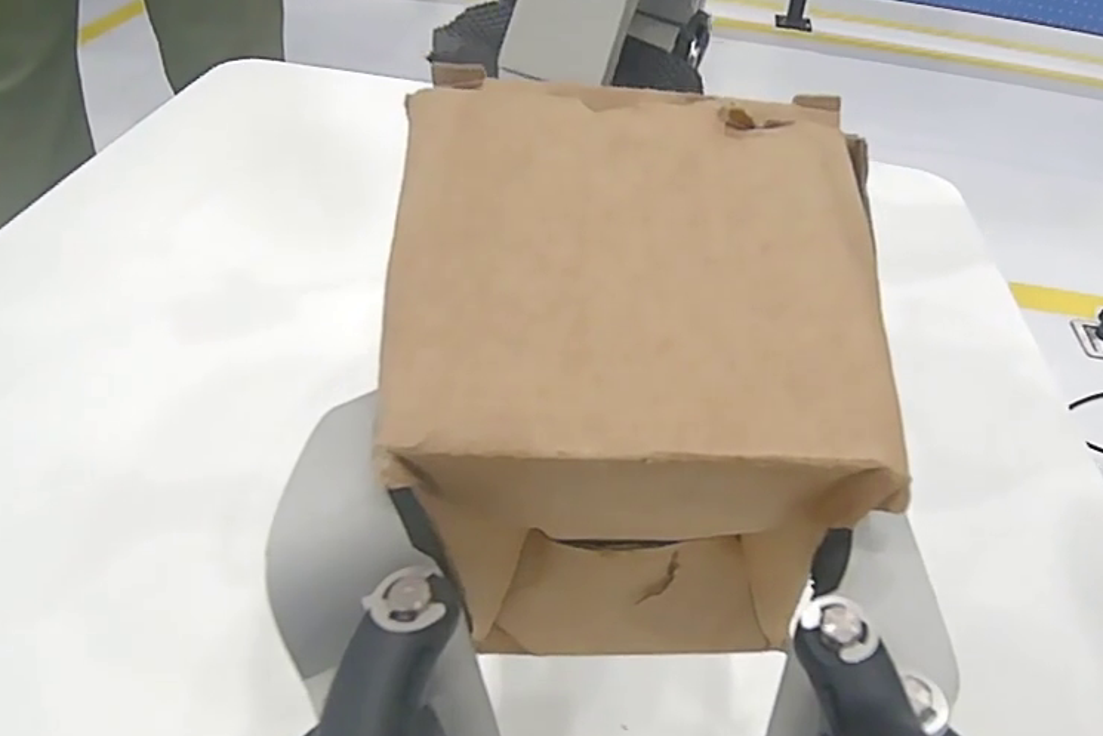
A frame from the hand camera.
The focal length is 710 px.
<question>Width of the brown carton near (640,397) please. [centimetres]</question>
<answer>7.2 centimetres</answer>
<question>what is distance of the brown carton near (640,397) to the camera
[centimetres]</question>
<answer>9.4 centimetres</answer>
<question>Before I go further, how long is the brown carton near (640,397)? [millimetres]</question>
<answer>105 millimetres</answer>
